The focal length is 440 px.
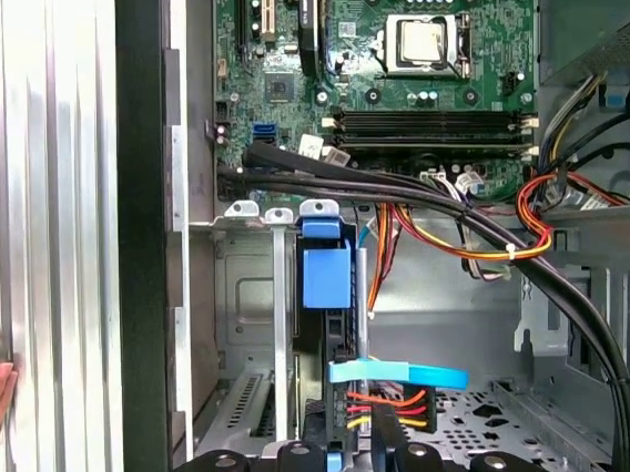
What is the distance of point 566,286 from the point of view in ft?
0.783

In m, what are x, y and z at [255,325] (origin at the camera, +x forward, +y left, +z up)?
(0.347, 0.047, -0.071)

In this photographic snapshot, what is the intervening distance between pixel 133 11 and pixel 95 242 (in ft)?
0.736

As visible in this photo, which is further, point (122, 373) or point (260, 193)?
point (260, 193)

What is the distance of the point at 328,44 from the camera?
33.4 cm

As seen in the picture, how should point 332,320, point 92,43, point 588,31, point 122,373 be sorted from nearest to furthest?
1. point 122,373
2. point 332,320
3. point 588,31
4. point 92,43

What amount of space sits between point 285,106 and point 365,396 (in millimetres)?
227

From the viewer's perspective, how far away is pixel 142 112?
0.584 ft

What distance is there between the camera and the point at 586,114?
0.342m

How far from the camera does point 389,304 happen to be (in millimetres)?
350

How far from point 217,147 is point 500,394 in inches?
11.17

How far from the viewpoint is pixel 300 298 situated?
0.650ft

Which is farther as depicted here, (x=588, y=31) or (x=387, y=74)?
(x=387, y=74)

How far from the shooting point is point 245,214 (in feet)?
0.634

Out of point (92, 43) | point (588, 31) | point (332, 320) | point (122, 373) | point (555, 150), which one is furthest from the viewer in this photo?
point (92, 43)

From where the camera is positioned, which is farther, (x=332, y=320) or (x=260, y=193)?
(x=260, y=193)

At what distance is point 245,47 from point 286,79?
0.039 metres

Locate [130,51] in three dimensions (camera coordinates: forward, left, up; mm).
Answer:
(178, 74, 74)

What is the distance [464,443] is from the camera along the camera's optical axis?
0.254 m

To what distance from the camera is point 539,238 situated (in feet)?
0.868

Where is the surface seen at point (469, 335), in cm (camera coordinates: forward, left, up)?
(35.0, -12.5, -8.0)

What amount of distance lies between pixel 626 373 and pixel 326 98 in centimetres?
25.8

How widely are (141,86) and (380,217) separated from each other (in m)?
0.158
